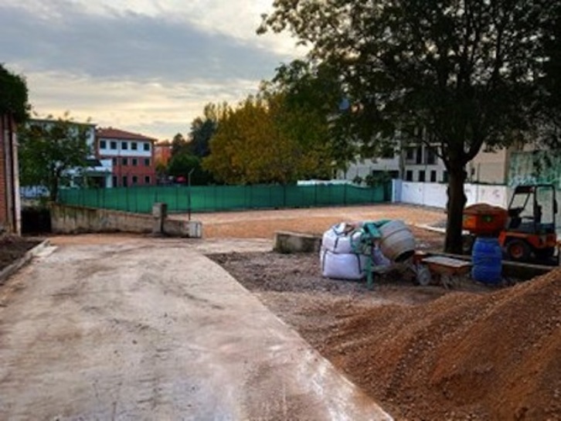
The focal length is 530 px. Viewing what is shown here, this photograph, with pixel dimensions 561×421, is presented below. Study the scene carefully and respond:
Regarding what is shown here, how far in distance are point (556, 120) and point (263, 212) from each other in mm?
22328

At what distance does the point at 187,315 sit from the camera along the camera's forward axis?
7789 millimetres

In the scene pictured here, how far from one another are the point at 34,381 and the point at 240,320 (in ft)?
9.67

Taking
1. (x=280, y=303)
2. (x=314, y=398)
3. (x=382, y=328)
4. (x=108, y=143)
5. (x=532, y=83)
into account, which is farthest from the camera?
(x=108, y=143)

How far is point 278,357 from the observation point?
236 inches

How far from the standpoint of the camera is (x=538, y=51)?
1227 centimetres

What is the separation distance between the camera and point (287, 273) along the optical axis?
11.3 m

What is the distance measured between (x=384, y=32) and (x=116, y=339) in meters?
9.50

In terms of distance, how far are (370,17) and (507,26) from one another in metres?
3.21

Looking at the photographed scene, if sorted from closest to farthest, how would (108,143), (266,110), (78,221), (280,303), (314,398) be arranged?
1. (314,398)
2. (280,303)
3. (78,221)
4. (266,110)
5. (108,143)

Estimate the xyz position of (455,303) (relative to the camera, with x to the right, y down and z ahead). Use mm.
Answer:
(2107, 1126, 6379)

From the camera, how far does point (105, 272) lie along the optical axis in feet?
37.1

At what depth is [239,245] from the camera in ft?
57.4

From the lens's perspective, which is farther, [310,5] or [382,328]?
[310,5]

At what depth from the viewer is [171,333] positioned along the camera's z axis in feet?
22.6

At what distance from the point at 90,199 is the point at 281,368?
2620 centimetres

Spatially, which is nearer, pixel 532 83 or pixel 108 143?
pixel 532 83

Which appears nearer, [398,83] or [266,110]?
[398,83]

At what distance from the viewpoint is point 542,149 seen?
50.9 feet

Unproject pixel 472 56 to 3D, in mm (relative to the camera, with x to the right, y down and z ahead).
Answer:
(4735, -3811, 13062)

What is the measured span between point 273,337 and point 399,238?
4.29 metres

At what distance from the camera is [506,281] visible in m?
11.1

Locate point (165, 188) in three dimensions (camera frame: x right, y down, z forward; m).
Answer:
(-6.97, -1.36, 32.19)
